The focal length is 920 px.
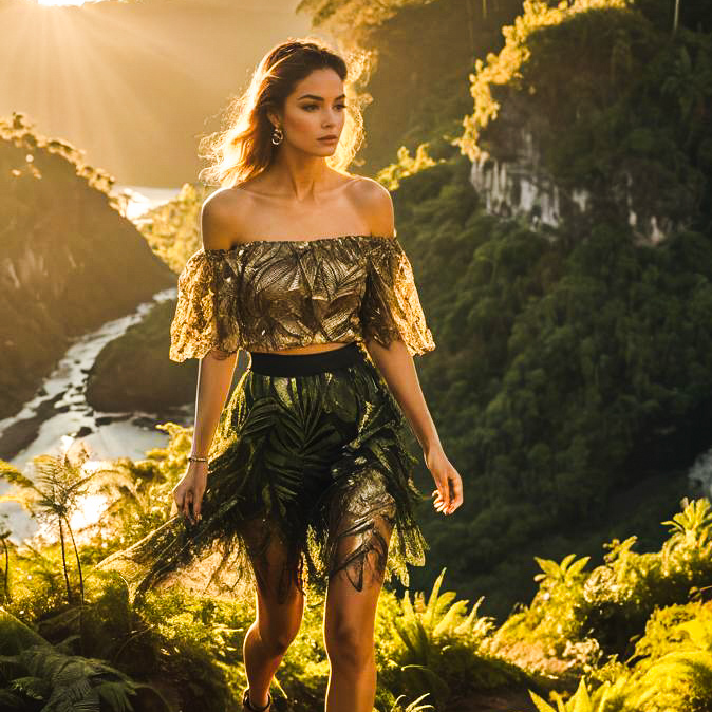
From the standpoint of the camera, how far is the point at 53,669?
129 inches

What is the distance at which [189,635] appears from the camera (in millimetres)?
3973

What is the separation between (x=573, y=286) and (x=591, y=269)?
1.50m

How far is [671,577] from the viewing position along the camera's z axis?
8051mm

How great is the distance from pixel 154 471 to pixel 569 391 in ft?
141

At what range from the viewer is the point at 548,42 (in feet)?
158

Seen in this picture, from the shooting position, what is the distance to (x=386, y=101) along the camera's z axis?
76898 millimetres

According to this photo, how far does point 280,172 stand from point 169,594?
5.69 ft

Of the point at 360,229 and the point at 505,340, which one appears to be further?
the point at 505,340

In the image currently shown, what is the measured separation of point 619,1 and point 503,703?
1994 inches

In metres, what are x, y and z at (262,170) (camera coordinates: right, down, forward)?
(-0.36, -0.72, 3.63)

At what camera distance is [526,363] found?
159 ft

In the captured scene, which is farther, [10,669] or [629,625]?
[629,625]

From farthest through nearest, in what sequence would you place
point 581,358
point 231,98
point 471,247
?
point 471,247, point 581,358, point 231,98

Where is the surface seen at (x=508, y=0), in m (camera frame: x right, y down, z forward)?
(11.77, -27.26, 71.87)

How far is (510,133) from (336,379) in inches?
1969

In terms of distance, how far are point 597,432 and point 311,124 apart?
43.8 meters

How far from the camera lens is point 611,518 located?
42.9 meters

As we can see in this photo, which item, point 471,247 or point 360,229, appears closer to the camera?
point 360,229

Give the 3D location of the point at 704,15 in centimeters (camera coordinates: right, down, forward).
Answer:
(2000, -1953, 5326)

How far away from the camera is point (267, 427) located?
3448mm

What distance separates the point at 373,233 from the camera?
368cm

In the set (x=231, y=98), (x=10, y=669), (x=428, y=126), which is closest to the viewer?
(x=10, y=669)
